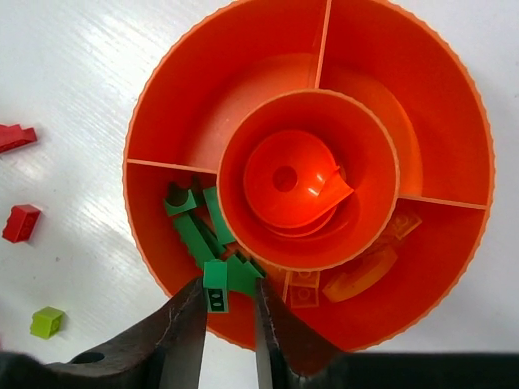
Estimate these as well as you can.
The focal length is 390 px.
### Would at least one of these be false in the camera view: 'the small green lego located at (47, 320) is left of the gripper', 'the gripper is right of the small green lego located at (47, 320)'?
no

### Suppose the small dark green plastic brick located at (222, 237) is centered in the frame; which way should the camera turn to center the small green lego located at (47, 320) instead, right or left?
left

